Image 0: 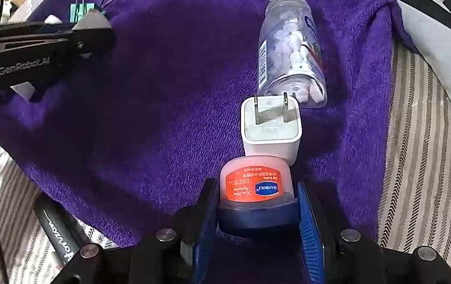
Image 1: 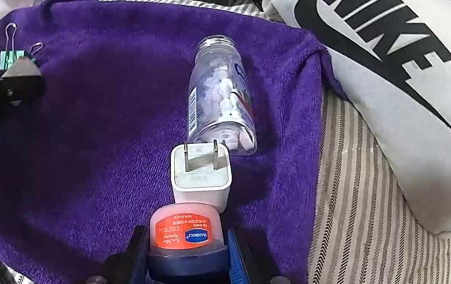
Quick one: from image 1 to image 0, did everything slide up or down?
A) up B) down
A
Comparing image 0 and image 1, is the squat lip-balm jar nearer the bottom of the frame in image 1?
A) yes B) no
A
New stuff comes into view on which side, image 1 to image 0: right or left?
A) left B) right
A
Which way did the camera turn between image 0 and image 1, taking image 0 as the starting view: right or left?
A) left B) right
B
